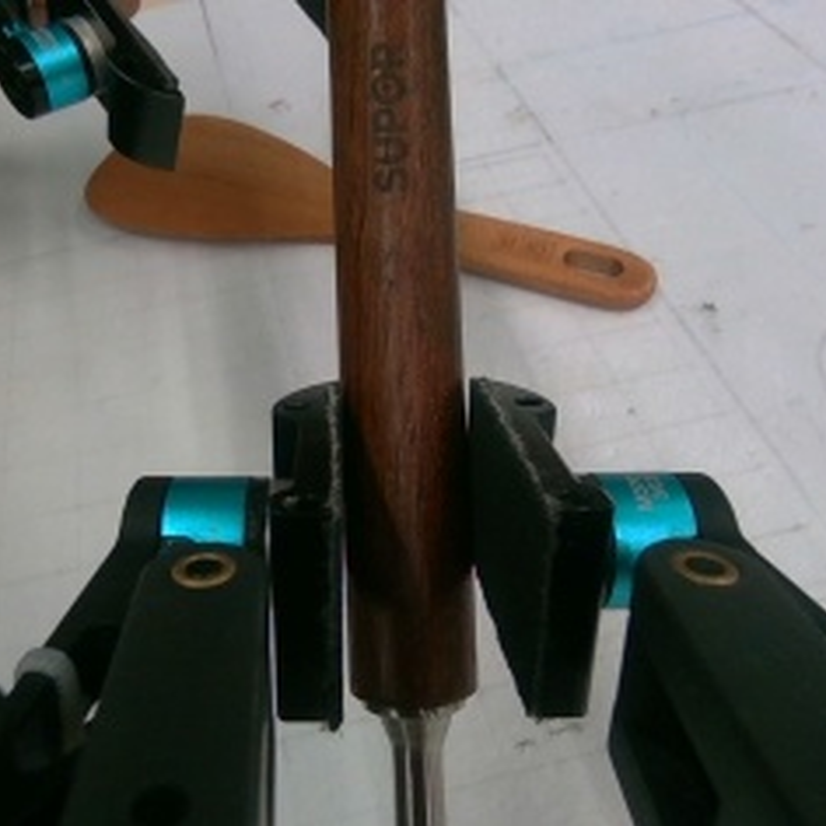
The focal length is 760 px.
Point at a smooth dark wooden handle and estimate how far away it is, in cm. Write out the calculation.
Pixel: (414, 673)
Endpoints: (340, 356), (458, 352)
Size in pixels = √((458 − 340)² + (356 − 352)²) = 118 px
Real size ≈ 1.4 cm
Distance = focal length × real size / size in pixels = 760 × 1.4 / 118 = 9.0 cm
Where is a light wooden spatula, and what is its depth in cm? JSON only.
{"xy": [243, 190], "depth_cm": 29.9}
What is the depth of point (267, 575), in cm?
6.9
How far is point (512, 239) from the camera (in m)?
0.26
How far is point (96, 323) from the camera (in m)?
0.27
